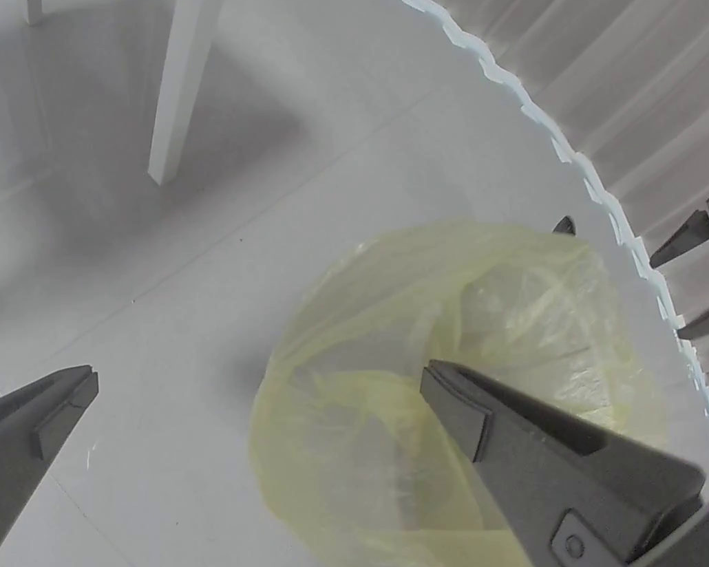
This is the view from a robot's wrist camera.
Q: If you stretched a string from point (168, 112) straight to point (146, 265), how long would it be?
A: 6.3 inches.
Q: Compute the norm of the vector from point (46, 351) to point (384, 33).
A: 39.0 inches.
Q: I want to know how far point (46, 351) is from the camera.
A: 9.9 inches.
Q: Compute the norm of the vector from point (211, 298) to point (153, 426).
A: 5.5 inches.
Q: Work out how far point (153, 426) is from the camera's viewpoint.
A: 11.5 inches.
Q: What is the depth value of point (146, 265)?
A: 12.8 inches.
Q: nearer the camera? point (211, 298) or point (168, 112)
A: Point (168, 112).
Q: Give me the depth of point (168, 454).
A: 11.5 inches.
